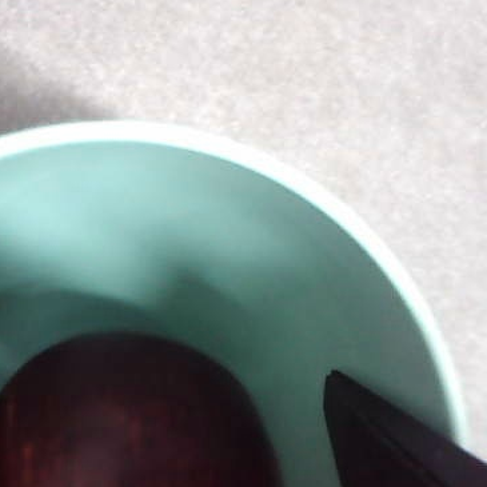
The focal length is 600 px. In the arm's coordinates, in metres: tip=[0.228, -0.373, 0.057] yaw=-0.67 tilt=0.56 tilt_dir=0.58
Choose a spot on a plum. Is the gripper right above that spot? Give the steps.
Plum: pixel (134, 452)
Where the gripper would land: (160, 391)
Offset right in the picture ≈ -0.009 m
Offset up in the picture ≈ -0.007 m
Picture right, in the arm's axes = (cos(yaw), sin(yaw)) = (cos(-0.67), sin(-0.67)) = (0.784, -0.621)
Picture up, in the arm's axes = (-sin(yaw), cos(yaw)) = (0.621, 0.784)
Move = offset right * picture right + offset up * picture up = -0.009 * (0.784, -0.621) + (-0.007) * (0.621, 0.784) = (-0.011, 0.000) m
New position = tip + move = (0.228, -0.373) + (-0.011, 0.000) = (0.217, -0.373) m
Distance to move = sqrt((-0.011)^2 + 0.000^2) = 0.011 m
Lined up (within 0.02 m)? 0.011 < 0.02, so yes
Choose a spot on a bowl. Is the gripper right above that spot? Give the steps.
Bowl: pixel (120, 211)
Where the gripper would land: (160, 391)
Offset right in the picture ≈ -0.007 m
Offset up in the picture ≈ 0.038 m
Picture right, in the arm's axes = (cos(yaw), sin(yaw)) = (cos(-0.67), sin(-0.67)) = (0.784, -0.621)
Picture up, in the arm's axes = (-sin(yaw), cos(yaw)) = (0.621, 0.784)
Move = offset right * picture right + offset up * picture up = -0.007 * (0.784, -0.621) + 0.038 * (0.621, 0.784) = (0.018, 0.034) m
New position = tip + move = (0.228, -0.373) + (0.018, 0.034) = (0.246, -0.339) m
Distance to move = sqrt(0.018^2 + 0.034^2) = 0.038 m
Lined up (within 0.02 m)? 0.038 >= 0.02, so no
